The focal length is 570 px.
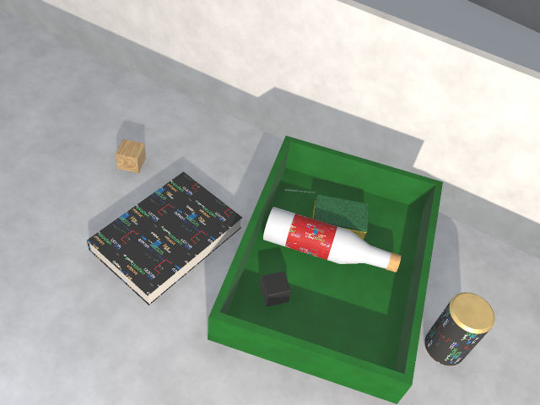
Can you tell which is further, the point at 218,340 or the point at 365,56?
the point at 365,56

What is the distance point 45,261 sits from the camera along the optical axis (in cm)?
93.7

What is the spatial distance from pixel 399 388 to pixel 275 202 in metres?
0.404

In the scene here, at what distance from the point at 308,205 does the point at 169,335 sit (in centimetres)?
35.4

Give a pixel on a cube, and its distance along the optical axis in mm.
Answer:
(275, 288), 904 mm

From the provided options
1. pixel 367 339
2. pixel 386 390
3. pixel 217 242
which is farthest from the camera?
pixel 217 242

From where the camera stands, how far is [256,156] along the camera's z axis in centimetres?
113.5

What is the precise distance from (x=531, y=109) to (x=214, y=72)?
0.722 meters

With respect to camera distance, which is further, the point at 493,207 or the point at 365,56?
the point at 493,207

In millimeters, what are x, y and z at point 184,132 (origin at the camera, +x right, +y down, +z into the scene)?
(-173, -140, 1154)

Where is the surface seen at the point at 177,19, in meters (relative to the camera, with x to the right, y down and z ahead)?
(-0.217, -0.428, 1.344)

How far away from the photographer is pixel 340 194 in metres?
1.092

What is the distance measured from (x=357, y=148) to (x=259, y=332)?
0.646 meters

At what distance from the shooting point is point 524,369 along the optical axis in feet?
2.980

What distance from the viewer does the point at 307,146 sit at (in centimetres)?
106.2

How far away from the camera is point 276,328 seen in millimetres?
903

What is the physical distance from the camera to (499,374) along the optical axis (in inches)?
35.37

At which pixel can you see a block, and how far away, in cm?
(131,156), 104.6 cm

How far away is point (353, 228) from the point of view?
1.005 m
